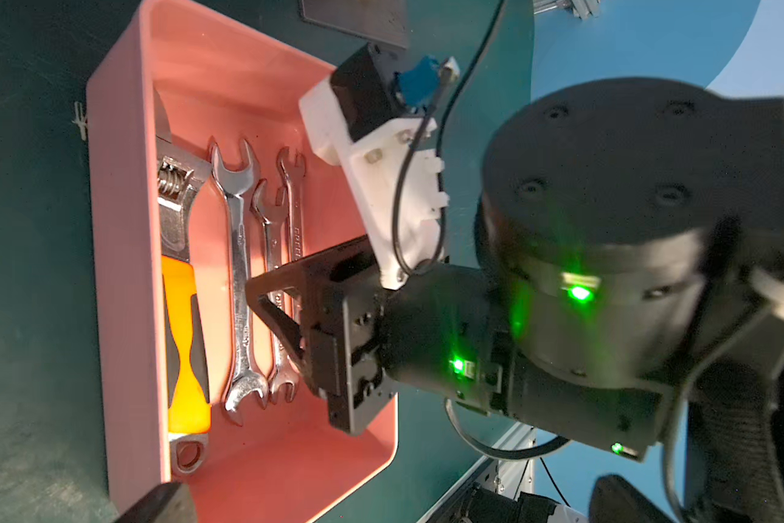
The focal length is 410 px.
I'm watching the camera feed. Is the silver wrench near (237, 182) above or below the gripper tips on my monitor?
above
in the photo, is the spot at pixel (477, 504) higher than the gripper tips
no
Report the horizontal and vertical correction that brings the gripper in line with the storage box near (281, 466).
left 0.072 m, down 0.150 m
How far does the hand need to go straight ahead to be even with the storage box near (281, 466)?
around 0.106 m
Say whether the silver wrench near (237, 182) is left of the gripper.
yes
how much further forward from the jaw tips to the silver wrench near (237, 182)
around 0.183 m
